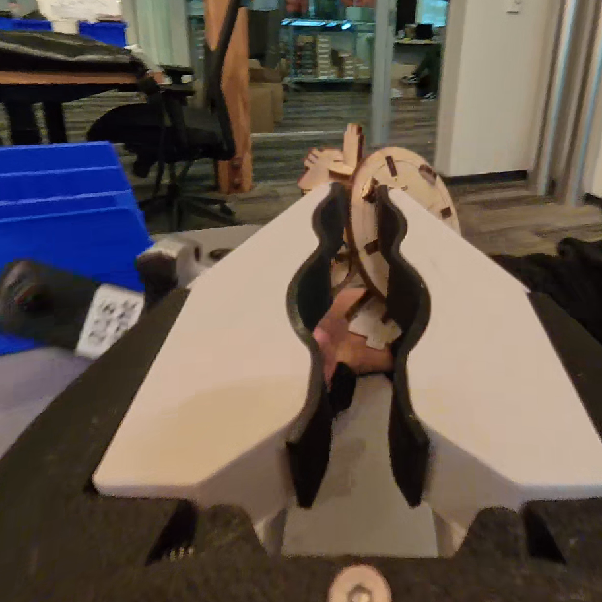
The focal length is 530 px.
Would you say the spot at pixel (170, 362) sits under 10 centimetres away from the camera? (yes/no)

yes

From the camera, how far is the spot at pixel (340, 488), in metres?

It's about 0.291 metres away.

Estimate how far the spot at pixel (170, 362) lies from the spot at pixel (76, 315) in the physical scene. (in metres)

About 0.263 metres, straight-line.

